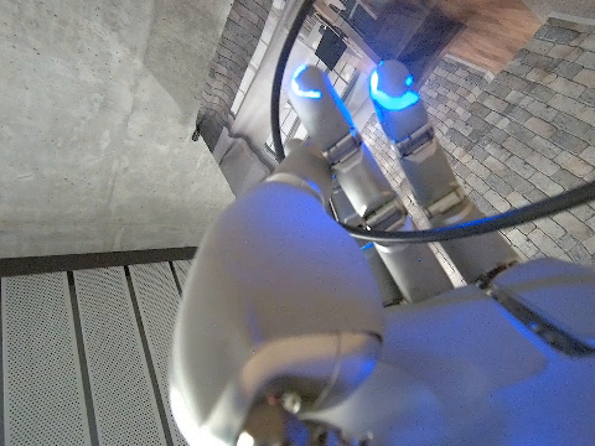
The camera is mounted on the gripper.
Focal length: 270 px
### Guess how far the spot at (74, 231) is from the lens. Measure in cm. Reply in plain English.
The range from the camera to the spot at (74, 231) is 118.6 centimeters.

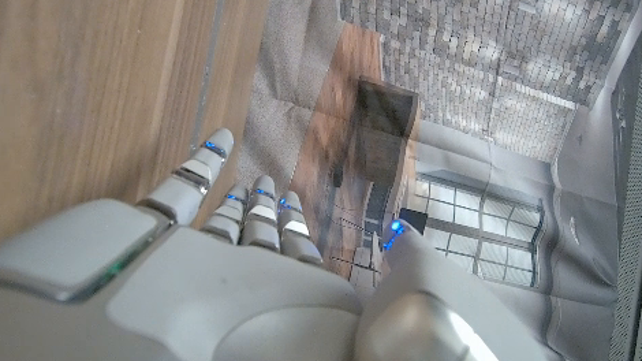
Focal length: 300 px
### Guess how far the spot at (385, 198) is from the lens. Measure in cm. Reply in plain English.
The range from the camera to the spot at (385, 198) is 58.1 centimeters.

